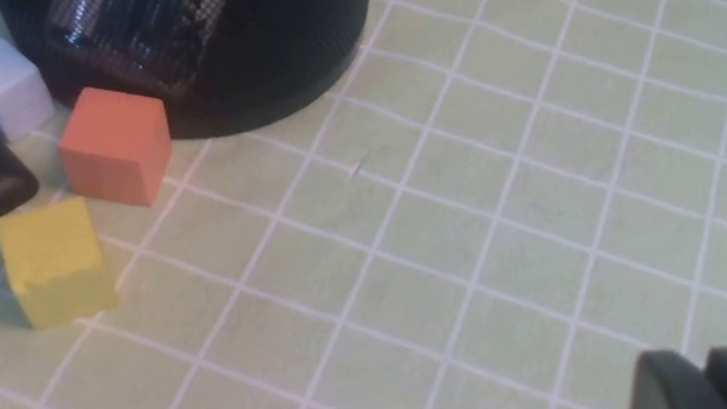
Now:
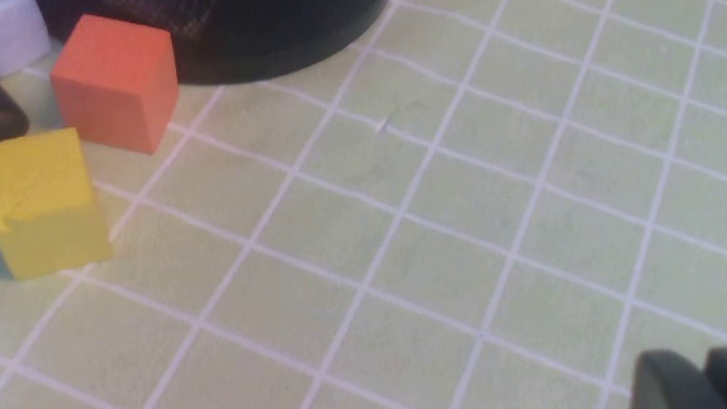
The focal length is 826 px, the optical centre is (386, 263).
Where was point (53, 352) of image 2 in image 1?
[74, 392]
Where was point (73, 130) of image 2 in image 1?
[81, 199]
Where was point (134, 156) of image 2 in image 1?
[135, 210]
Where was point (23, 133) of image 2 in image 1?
[34, 194]
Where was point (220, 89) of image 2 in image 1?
[209, 142]
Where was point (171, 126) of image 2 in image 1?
[166, 180]
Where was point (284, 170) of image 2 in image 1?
[269, 216]
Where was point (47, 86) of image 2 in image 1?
[53, 149]
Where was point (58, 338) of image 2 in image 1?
[76, 380]
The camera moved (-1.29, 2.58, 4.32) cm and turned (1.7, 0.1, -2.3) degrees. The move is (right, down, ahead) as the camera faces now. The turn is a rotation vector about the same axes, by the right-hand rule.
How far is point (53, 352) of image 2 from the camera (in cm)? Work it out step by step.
In image 1: (74, 392)
Lens distortion: small
Corrected for the turn = (74, 392) rotated by (-1.7, -0.1, 2.3) degrees = (65, 405)
Shift in y = 405 - 352 = 53 px
Pixels from centre = 405 - 263 = 142 px
Depth = (focal length · move down - pixels from centre · move ahead) / shift = (826 · 2.58 - 142 · 4.32) / 53 = (2131.08 - 613.44) / 53 = 1517.64 / 53 = 28.6 cm
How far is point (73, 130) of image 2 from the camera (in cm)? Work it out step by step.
In image 1: (81, 199)
Lens distortion: small
Corrected for the turn = (81, 199) rotated by (-1.7, -0.1, 2.3) degrees = (82, 211)
Shift in y = 211 - 130 = 81 px
Pixels from centre = 211 - 263 = -52 px
Depth = (focal length · move down - pixels from centre · move ahead) / shift = (826 · 2.58 - (-52) · 4.32) / 81 = (2131.08 - (-224.64)) / 81 = 2355.72 / 81 = 29.1 cm
